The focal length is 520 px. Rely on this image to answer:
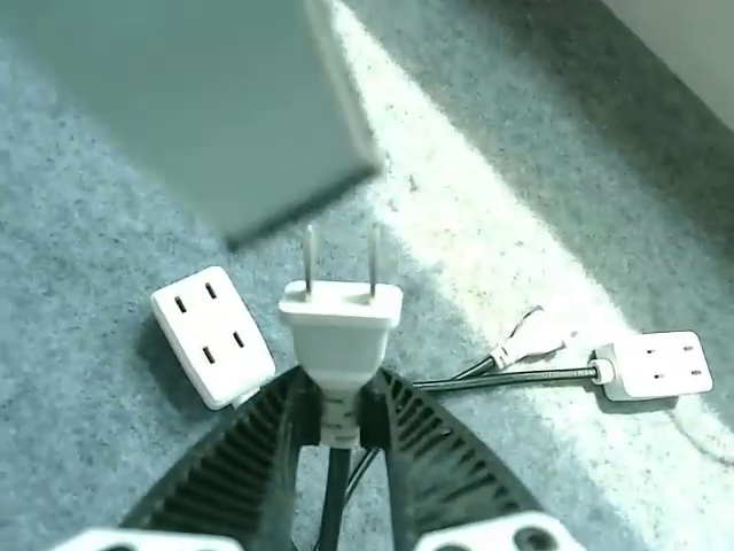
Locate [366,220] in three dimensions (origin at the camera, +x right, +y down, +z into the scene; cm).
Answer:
(-0.7, -2.7, 24.8)

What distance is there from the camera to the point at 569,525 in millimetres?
227

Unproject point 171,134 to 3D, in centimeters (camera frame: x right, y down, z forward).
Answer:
(-9.4, -6.3, 23.2)

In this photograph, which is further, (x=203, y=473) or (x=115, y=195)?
(x=115, y=195)

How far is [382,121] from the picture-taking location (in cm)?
27.0

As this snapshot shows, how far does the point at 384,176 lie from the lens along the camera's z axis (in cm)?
25.9

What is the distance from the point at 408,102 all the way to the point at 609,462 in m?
0.21

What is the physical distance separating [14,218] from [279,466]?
0.18m

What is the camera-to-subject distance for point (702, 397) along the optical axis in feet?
0.89

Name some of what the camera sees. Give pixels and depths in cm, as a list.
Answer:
- white outlet block (212, 335): 19.0 cm
- white two-prong plug (340, 321): 9.5 cm

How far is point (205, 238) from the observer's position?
22.1 centimetres

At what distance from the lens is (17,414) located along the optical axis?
0.18 meters

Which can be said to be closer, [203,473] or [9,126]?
[203,473]

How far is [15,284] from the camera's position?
19.4 centimetres

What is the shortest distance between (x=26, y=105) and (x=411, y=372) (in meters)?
0.20

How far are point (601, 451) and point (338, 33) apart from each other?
0.25 m

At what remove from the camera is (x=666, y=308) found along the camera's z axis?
28.5cm

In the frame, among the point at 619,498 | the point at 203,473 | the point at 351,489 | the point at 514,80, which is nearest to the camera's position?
the point at 203,473
